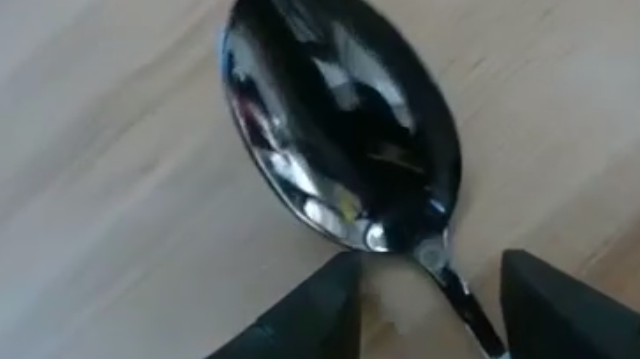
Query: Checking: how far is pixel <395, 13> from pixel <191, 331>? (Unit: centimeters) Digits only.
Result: 6.9
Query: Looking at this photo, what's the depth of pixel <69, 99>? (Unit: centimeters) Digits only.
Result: 10.8
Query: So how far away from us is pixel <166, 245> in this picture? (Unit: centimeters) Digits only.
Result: 10.7
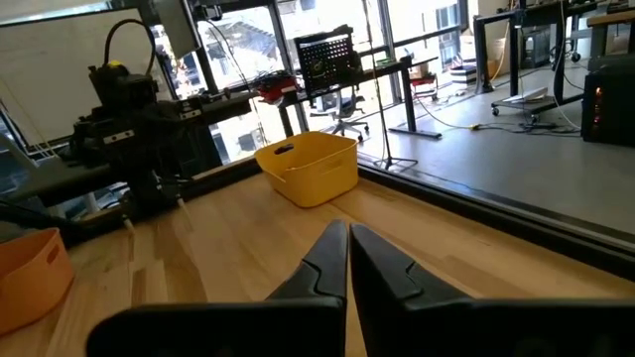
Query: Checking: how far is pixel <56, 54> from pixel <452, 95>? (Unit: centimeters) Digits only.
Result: 433.2
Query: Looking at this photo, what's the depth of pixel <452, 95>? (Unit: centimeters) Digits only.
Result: 440.3
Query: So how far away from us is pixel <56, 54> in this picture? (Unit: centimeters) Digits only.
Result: 250.6
